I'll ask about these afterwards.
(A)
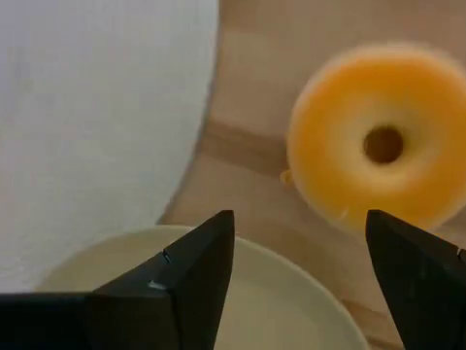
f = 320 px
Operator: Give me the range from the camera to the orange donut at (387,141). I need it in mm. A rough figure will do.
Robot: 141
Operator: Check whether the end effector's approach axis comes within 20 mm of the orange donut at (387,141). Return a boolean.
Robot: false
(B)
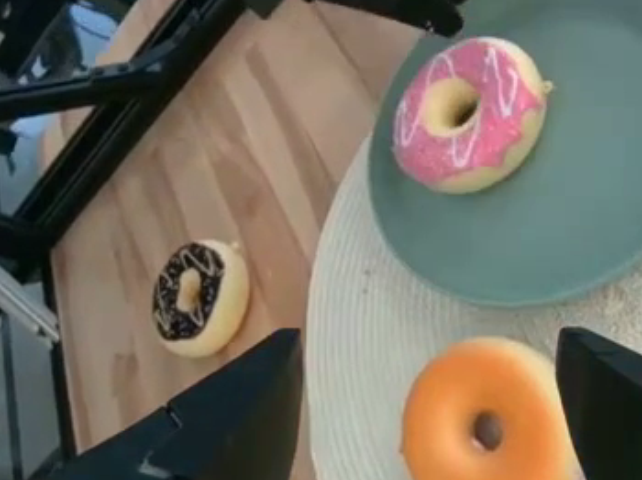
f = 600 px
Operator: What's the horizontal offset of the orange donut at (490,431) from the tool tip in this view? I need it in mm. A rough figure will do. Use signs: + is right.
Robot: 34
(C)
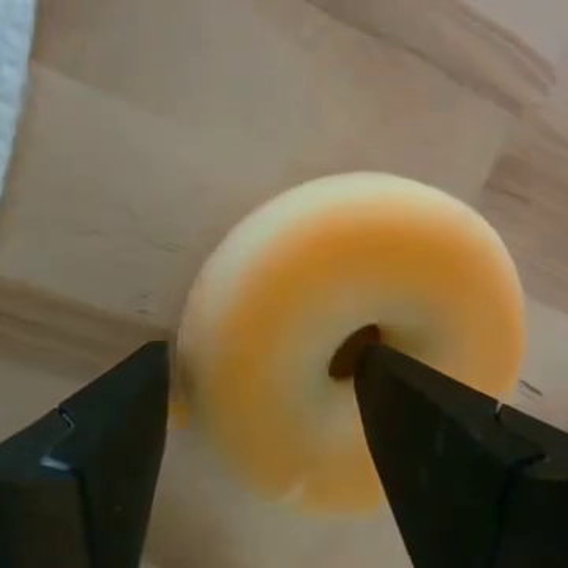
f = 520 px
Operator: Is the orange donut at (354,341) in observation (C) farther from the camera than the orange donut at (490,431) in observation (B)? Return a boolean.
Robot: false
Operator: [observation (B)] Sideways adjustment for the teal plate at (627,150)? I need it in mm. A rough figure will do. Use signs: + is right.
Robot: 99
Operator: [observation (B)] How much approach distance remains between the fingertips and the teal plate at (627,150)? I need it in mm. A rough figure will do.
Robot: 175
